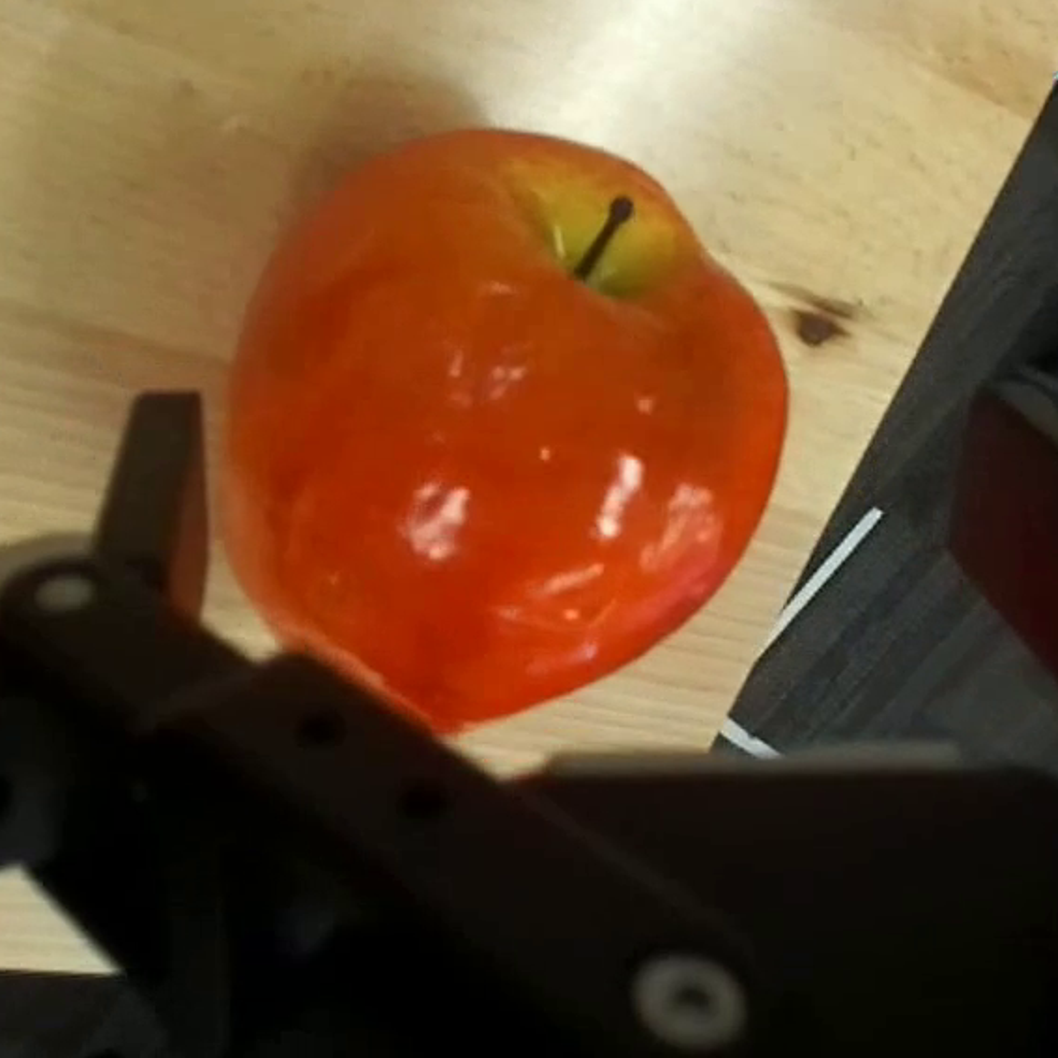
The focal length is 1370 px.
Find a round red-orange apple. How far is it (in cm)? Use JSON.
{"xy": [509, 382], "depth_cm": 16.2}
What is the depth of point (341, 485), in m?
0.167
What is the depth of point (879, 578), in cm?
159.7
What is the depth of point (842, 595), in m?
1.587
